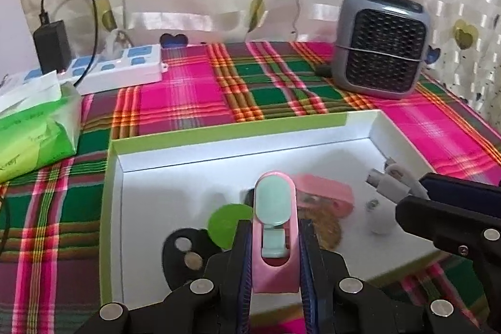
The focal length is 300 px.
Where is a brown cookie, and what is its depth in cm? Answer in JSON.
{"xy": [326, 222], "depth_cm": 18.4}
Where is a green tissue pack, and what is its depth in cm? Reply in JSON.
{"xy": [28, 132], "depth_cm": 20.5}
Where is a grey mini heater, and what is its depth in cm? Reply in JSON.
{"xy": [382, 34], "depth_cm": 31.4}
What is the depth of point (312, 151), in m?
0.269
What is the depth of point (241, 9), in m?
0.430
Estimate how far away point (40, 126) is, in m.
0.210
